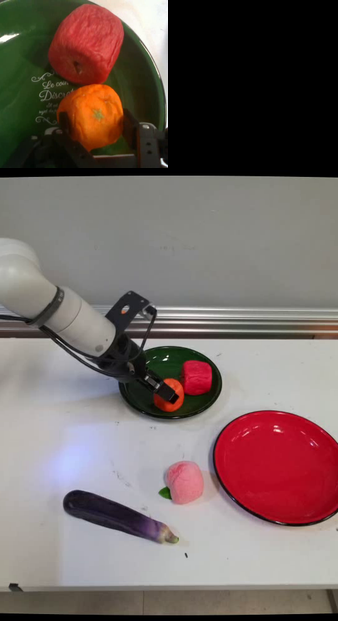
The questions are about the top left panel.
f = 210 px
Operator: need width of the red apple seen at (86,42)
a: 0.061 m b: 0.103 m c: 0.037 m
Robot: a
Operator: From this vantage point, how far off is the red apple seen at (86,42)?
a: 0.189 m b: 0.129 m
Robot: a
